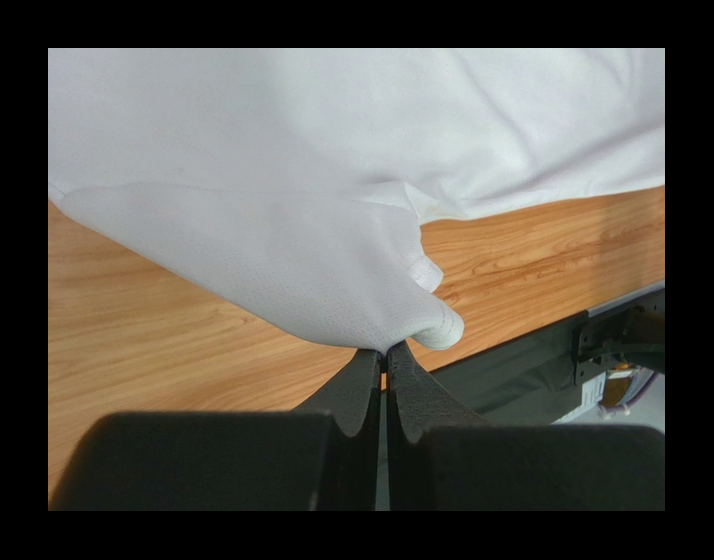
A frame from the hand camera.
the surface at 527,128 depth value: 0.320 m
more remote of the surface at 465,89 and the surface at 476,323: The surface at 476,323
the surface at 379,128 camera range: 0.262 m
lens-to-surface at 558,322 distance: 0.401 m
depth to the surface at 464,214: 0.304 m
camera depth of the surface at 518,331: 0.374 m
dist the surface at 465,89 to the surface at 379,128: 0.074 m
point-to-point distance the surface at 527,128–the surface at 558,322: 0.193 m
